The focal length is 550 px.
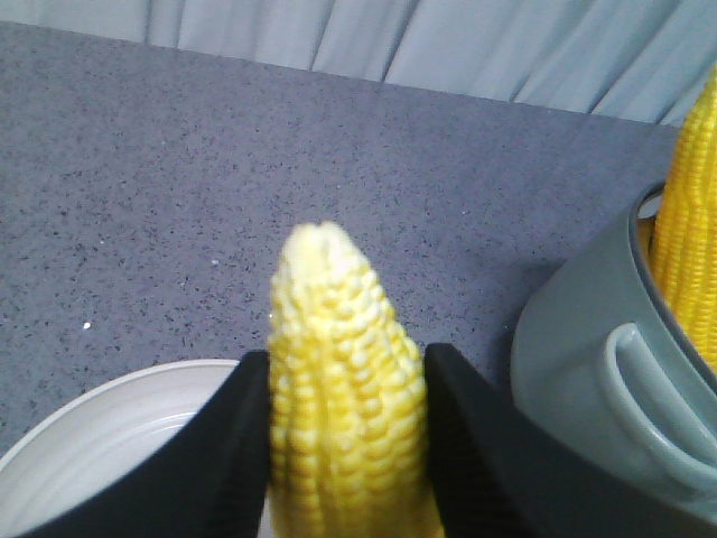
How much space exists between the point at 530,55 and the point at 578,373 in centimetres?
47.1

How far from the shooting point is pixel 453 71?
2.025ft

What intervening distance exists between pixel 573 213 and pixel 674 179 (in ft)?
0.871

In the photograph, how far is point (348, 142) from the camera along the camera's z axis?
1.652 feet

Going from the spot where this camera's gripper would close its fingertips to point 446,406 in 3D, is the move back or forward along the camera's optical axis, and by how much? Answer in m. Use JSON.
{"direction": "back", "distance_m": 0.021}

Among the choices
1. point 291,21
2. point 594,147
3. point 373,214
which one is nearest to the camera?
point 373,214

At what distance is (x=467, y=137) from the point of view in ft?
1.908

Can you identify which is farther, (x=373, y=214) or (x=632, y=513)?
(x=373, y=214)

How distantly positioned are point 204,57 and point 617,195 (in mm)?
445

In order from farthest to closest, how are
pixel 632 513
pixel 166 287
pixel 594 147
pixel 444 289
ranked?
pixel 594 147 > pixel 444 289 > pixel 166 287 > pixel 632 513

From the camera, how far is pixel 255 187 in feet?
1.380

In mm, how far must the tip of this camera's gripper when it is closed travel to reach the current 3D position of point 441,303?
286

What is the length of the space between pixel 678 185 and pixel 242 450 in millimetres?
273

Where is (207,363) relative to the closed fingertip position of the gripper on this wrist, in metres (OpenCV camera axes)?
(-0.068, 0.029, 0.154)

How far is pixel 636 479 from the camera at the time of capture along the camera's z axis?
0.811 feet

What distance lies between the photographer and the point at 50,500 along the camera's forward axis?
0.225 m

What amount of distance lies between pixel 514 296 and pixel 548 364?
0.135m

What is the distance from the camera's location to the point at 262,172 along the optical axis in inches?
17.19

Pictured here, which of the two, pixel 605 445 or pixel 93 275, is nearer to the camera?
pixel 605 445

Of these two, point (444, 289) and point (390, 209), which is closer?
point (444, 289)

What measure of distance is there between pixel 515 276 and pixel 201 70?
0.331 meters

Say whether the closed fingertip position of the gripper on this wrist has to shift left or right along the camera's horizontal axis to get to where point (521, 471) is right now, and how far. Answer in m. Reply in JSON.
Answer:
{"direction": "right", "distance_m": 0.022}

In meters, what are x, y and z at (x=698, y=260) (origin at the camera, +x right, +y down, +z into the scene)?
(0.177, 0.008, 0.281)

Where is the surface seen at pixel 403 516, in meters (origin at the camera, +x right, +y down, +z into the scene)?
(0.011, 0.051, 0.106)

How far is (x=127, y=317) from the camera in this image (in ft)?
1.017

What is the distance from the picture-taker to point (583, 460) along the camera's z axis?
0.076 meters

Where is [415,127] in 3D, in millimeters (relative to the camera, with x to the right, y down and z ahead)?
(70, -118, 560)
